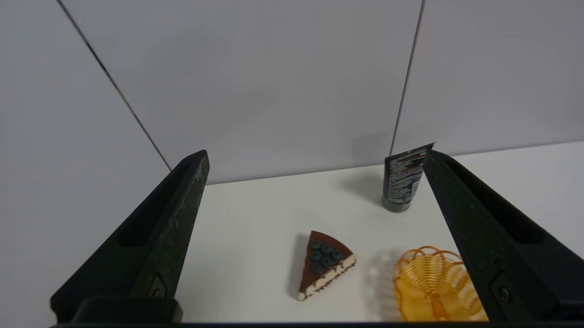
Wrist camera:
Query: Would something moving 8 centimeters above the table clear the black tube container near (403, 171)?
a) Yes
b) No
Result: b) No
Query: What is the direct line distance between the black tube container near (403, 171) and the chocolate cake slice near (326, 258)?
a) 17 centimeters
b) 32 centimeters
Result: a) 17 centimeters
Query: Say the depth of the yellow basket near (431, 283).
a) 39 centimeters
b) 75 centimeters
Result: a) 39 centimeters
